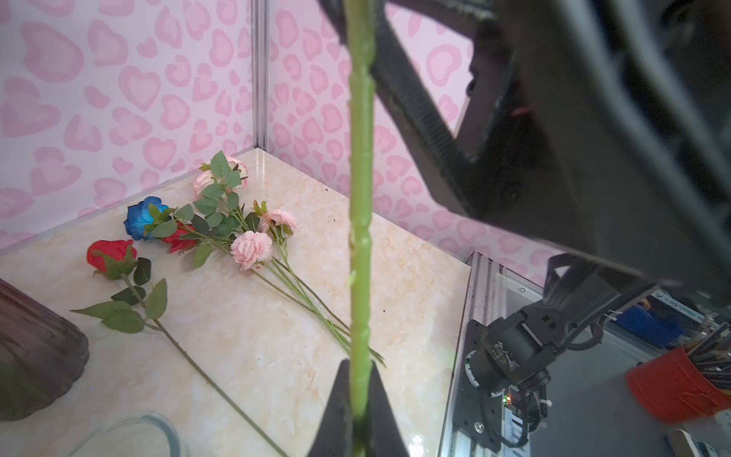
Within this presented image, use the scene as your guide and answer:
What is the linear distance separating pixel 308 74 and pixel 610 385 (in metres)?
0.930

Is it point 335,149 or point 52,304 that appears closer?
point 52,304

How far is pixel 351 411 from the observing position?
6.9 centimetres

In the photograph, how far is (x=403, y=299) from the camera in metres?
0.530

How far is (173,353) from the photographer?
36.5cm

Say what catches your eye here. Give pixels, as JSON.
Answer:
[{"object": "clear glass vessel", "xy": [138, 431]}]

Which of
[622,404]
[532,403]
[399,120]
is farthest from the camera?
[622,404]

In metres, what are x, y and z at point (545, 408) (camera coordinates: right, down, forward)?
(0.322, 0.285, 0.433)

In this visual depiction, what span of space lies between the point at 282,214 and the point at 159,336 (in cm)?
27.1

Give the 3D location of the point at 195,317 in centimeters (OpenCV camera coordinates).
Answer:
(-25.5, 13.2, 40.7)

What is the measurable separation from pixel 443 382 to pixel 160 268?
0.522m

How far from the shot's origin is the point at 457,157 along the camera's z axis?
0.079 m

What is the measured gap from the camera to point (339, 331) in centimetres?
44.2

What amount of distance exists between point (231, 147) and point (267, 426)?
67.4 centimetres

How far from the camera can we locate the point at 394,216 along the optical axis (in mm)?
768

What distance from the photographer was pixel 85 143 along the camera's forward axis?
45.8 cm

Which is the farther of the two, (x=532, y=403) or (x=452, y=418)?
(x=532, y=403)

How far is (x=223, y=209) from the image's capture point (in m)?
0.563
